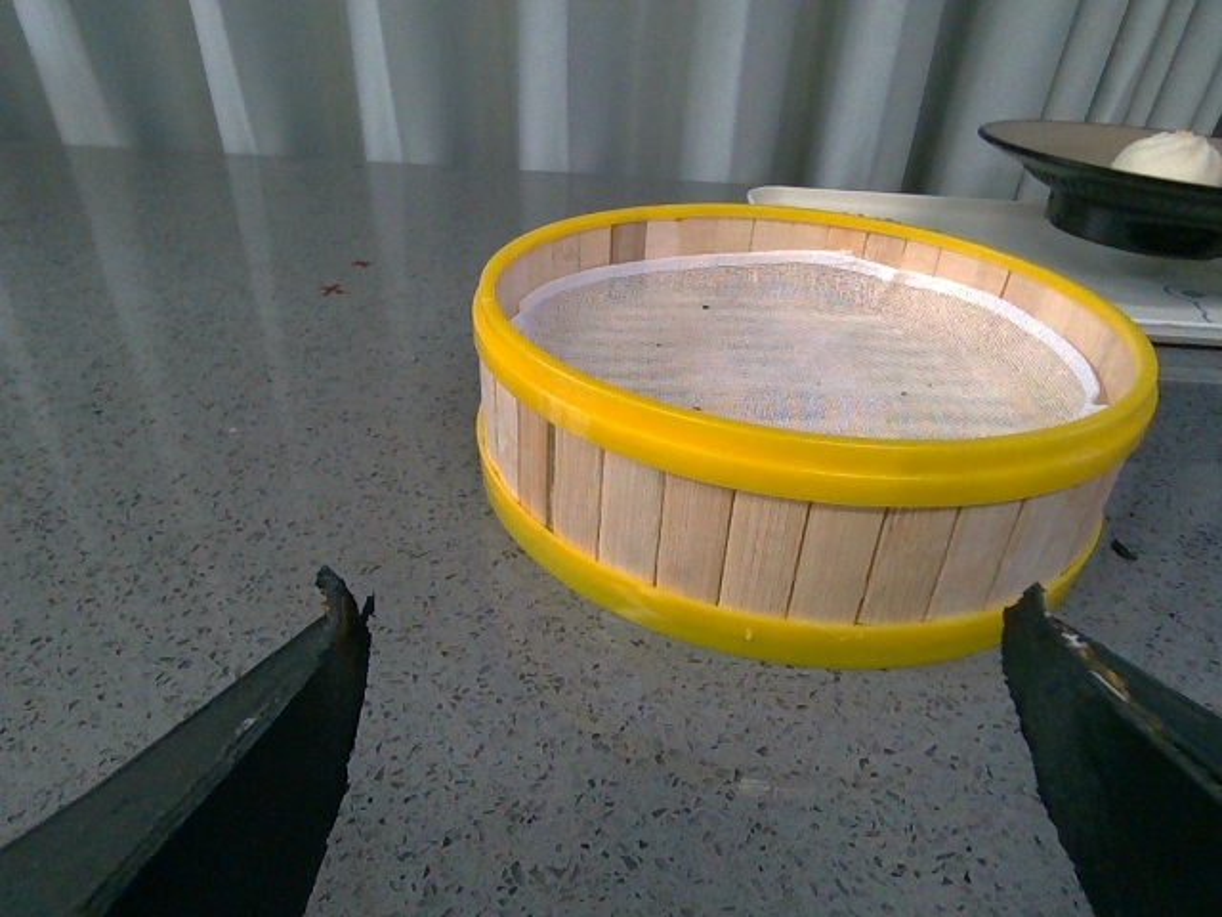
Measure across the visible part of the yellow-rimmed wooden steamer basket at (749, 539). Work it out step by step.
Actual span ~ 17.7 cm
Edges: (482, 387), (1112, 485)
Span in pixels = sqrt((1112 - 482)**2 + (485 - 387)**2) = 638 px
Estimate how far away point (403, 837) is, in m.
0.156
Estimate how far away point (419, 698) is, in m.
0.187
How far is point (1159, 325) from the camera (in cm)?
41.9
